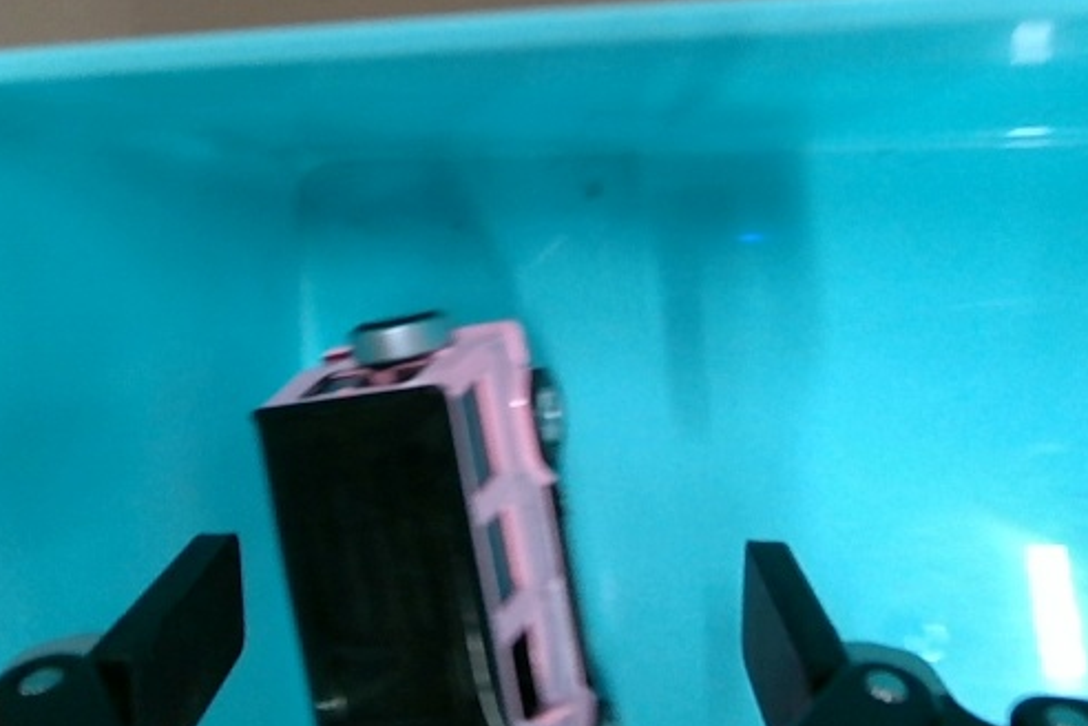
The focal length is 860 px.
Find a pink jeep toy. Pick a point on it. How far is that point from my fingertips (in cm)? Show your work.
Where the fingertips would meet: at (499, 558), depth ~ 16.4 cm
Pink jeep toy: at (410, 448), depth ~ 15.6 cm
Ahead = object depth - fingertip depth = 15.6 - 16.4 = -0.8 cm
Right of the fingertips ~ -1.6 cm
Down from the fingertips ~ -2.3 cm
Straight-line distance = sqrt(ahead**2 + right**2 + down**2) = sqrt((-0.8)**2 + (-1.6)**2 + (-2.3)**2) = 2.9 cm
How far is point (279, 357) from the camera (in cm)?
19.4
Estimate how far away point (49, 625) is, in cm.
13.9
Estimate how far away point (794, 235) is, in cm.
17.6
